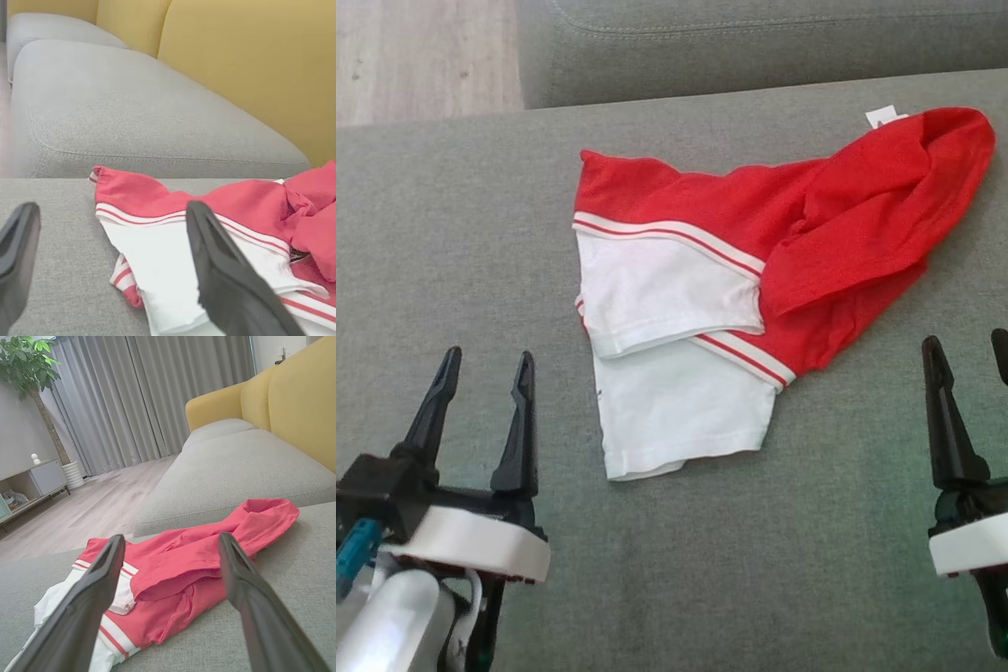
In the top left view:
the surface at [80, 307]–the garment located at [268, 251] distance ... 14.9 cm
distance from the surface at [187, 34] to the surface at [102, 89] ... 71.6 cm
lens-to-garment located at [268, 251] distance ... 29.0 cm
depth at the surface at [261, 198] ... 35.3 cm
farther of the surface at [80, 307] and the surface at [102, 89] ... the surface at [102, 89]
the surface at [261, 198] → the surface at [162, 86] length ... 63.0 cm
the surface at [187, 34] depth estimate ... 139.3 cm
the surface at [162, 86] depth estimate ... 93.1 cm
